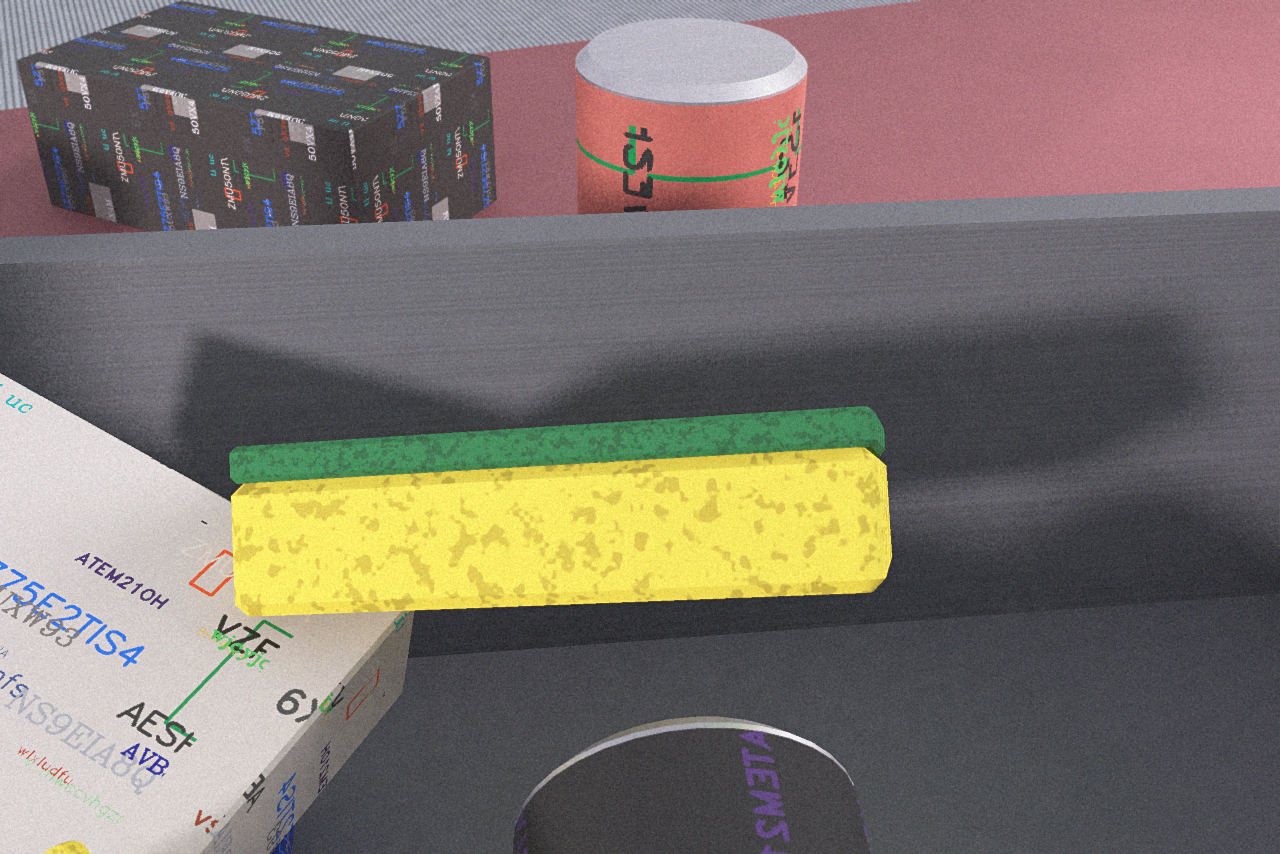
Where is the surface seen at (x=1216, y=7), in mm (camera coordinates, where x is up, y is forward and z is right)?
(264, 860, 362)

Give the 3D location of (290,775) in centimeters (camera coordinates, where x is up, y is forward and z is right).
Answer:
(-5.5, 21.7, -5.5)

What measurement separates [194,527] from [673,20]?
285 mm

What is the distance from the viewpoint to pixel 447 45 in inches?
141.54

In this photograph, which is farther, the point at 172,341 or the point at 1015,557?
the point at 1015,557

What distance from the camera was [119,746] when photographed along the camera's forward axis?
0.672 ft

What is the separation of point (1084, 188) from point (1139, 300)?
321mm

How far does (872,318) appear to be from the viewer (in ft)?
1.033

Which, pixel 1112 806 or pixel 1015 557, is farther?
pixel 1015 557

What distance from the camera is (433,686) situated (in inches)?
13.62

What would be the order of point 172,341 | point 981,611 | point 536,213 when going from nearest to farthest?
point 172,341
point 981,611
point 536,213

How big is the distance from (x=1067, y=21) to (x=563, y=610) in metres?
0.628

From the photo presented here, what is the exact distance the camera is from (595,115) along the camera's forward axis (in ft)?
1.389

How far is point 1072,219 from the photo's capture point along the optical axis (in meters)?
0.307

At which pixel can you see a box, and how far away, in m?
(258,124), 0.512 m

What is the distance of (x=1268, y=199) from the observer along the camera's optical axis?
31.7 cm

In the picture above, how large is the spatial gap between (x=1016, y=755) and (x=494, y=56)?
1.798ft

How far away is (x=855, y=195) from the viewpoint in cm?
61.1
